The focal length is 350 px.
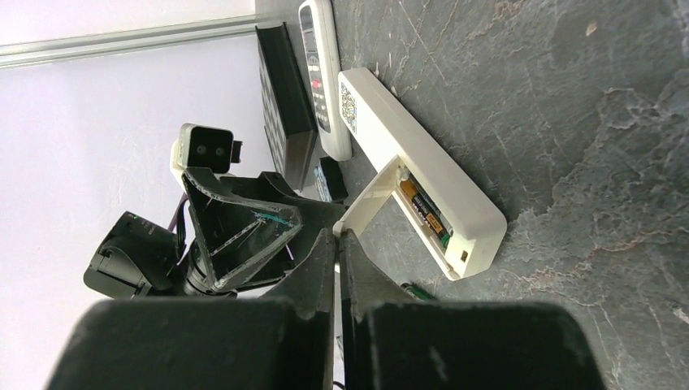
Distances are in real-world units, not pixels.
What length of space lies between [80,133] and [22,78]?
14.5 cm

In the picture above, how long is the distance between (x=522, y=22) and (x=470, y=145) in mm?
52

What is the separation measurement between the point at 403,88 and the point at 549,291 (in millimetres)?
123

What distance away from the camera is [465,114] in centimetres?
14.7

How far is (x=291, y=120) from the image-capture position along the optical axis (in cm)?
42.6

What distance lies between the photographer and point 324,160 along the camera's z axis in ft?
1.222

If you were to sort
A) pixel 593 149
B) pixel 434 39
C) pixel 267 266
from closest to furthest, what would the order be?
pixel 593 149 < pixel 434 39 < pixel 267 266

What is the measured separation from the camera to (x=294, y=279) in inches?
3.66

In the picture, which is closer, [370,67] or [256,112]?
[370,67]

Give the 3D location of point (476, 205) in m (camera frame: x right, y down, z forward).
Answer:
(0.053, 0.004, 0.139)

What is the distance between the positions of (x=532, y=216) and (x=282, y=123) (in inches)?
13.63

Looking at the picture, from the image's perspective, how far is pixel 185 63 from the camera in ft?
2.473

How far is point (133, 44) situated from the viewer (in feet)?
2.345

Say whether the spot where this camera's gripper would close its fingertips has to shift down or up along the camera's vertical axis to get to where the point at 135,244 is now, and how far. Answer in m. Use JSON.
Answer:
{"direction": "down", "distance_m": 0.026}

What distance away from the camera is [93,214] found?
2.270 ft

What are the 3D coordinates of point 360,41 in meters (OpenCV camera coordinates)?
(0.012, -0.103, 0.234)

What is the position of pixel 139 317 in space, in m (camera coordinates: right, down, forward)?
(-0.020, 0.012, 0.034)

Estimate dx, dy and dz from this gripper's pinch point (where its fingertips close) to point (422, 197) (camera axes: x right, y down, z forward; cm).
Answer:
(3.9, -1.6, 1.5)

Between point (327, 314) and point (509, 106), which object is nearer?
point (327, 314)

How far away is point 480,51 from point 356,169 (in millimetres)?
195

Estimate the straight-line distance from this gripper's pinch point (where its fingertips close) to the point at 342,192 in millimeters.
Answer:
220

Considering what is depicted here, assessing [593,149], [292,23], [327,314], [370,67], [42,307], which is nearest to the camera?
[327,314]

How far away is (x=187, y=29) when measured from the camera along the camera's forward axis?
2.424 feet

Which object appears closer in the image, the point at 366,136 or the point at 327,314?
the point at 327,314

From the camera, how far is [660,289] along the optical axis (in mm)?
90

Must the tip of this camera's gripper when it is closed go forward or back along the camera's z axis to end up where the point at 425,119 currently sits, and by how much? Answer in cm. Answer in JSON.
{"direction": "forward", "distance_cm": 3.0}

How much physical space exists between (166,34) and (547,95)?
32.14 inches
